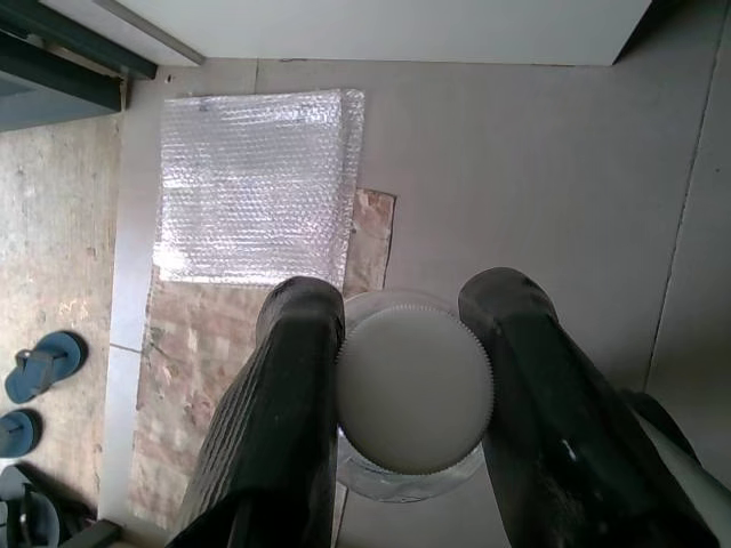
Between the ribbed white cap at 414,389 and the point at 70,397, the one that lies farther from the camera is the point at 70,397.
The point at 69,88 sits 27.0in from the camera.
The camera is separated from the point at 19,477 by 37.5in.
